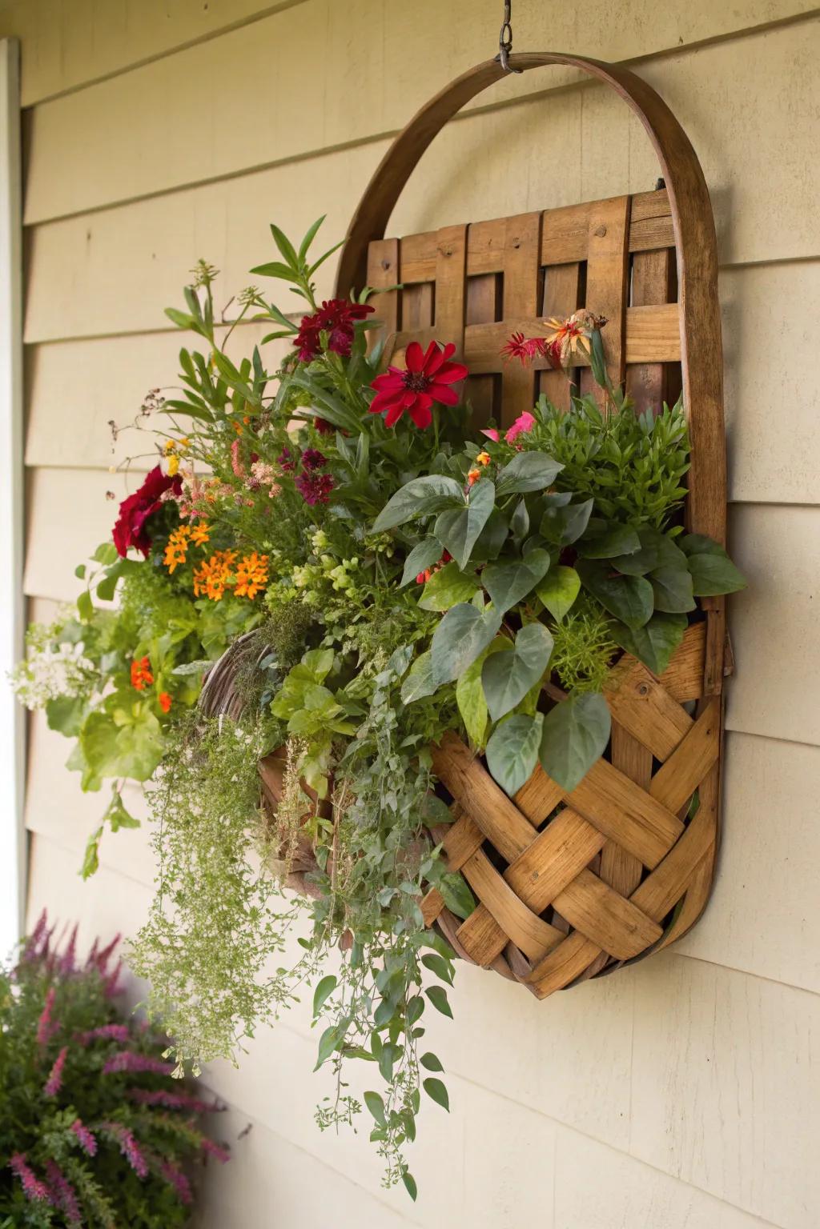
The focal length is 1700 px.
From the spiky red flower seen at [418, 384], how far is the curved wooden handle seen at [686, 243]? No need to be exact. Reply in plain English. Roughly 19 centimetres.
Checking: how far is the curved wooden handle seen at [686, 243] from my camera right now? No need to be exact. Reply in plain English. Looks like 104 centimetres.
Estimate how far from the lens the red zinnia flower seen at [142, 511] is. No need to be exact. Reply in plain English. Its depth is about 131 centimetres.
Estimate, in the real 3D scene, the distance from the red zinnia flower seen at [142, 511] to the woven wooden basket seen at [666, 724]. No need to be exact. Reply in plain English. It's about 47 centimetres.
